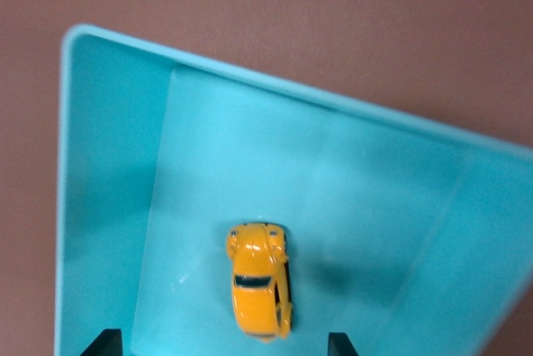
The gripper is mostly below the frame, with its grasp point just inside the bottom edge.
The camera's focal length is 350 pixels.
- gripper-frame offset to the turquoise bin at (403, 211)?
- 122 mm right, 61 mm up, 91 mm forward
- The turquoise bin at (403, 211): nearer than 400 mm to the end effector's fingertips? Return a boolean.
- True
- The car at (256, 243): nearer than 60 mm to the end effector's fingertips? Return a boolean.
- False
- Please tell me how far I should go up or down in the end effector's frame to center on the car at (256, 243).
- 34 mm up
